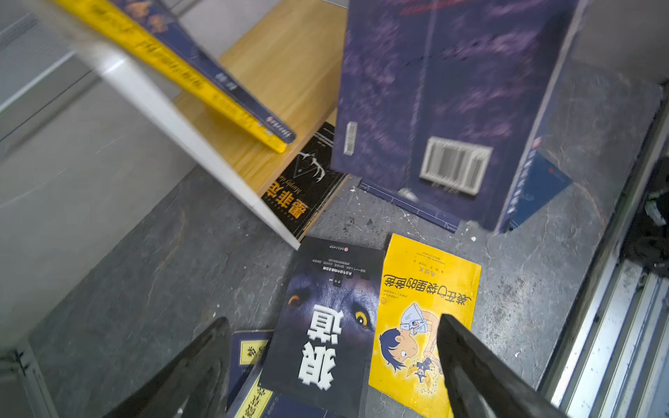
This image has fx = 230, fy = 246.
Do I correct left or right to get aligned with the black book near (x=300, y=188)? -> left
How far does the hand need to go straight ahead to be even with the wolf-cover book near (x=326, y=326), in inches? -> around 6.7 in
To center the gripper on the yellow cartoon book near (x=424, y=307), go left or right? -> right
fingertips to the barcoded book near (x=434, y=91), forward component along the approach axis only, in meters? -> around 0.104 m
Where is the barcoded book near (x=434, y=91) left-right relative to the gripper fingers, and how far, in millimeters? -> right: 68 mm
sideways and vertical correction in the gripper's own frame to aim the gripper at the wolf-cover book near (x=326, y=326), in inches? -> left: 0.3 in; down: 8.9 in
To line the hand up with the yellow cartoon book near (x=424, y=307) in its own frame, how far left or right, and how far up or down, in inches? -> right: 5.5 in; down: 8.2 in
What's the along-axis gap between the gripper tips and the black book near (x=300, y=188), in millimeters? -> around 323 mm
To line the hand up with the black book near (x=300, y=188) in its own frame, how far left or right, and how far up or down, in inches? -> left: 2.2 in; down: 3.4 in
